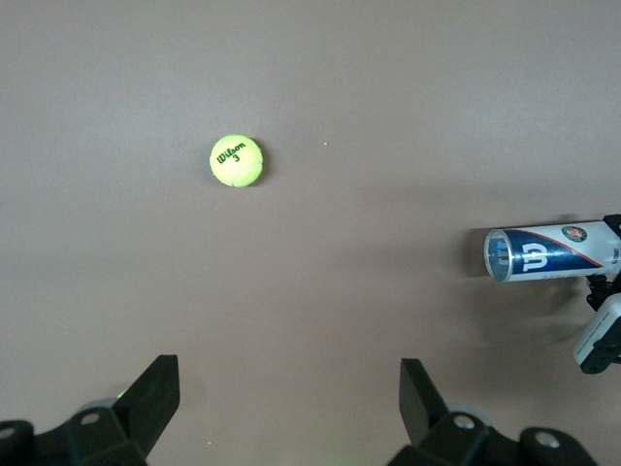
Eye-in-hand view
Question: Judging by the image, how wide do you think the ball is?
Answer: 6.8 centimeters

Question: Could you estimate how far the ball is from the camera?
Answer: 47.9 centimeters

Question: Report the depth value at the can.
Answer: 46.5 centimeters

